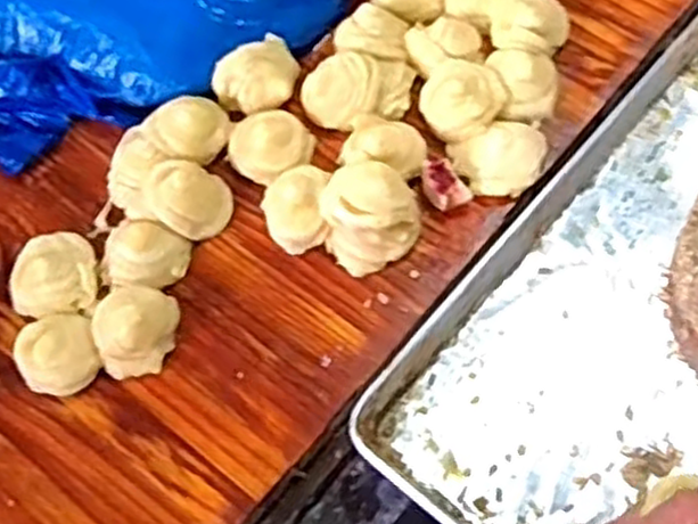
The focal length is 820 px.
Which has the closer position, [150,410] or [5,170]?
[150,410]

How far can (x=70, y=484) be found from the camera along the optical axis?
2.353 ft

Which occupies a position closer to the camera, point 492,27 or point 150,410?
point 150,410

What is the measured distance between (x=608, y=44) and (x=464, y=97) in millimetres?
180

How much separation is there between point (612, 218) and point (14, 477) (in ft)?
1.919

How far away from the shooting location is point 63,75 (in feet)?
2.899

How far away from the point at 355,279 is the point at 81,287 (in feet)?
0.815

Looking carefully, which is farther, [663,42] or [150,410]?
[663,42]

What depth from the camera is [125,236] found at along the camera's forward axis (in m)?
0.794

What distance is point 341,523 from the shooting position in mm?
711

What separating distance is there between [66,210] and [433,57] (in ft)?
1.278

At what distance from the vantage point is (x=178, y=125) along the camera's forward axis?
0.827m

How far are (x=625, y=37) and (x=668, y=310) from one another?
0.297 meters

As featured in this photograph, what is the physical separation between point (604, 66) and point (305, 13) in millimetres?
312

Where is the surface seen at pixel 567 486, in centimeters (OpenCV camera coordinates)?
(18.8, 19.3, 66.5)

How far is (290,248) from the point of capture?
78.2cm

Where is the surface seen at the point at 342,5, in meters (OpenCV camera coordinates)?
(-0.001, -0.267, 0.901)

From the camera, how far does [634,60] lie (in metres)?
0.827

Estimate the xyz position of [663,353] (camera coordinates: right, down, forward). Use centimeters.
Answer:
(29.1, 8.5, 71.7)

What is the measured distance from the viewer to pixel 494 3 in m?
0.844

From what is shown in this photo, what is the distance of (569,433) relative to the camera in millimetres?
688
